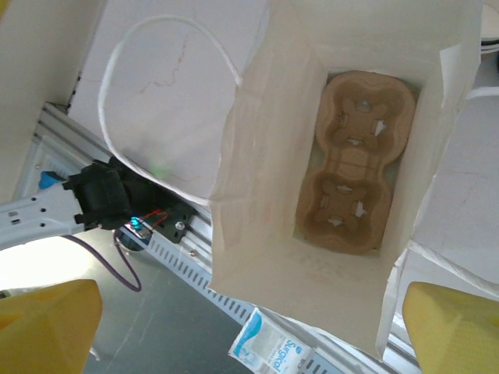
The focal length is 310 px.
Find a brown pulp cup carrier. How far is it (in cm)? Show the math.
Position in the image: (366, 108)
Edges: (335, 251), (374, 73)
Size in the image = sqrt((374 - 335)^2 + (251 - 73)^2) = 182 px
Actual size ≈ 21.5 cm
Distance = focal length * actual size / size in the image = 310 * 21.5 / 182 = 36.6 cm
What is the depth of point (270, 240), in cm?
32.5
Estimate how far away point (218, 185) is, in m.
0.20
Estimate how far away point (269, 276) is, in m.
0.25
